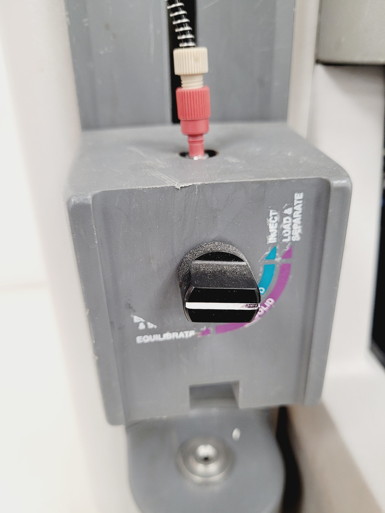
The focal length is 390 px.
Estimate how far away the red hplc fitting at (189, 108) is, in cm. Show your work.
Edge pixels: (191, 47), (197, 158)
True size ≈ 3.3 cm
Size in pixels = √((197 - 191)² + (158 - 47)²) = 111 px
Distance = focal length × true size / size in pixels = 390 × 3.3 / 111 = 11.6 cm
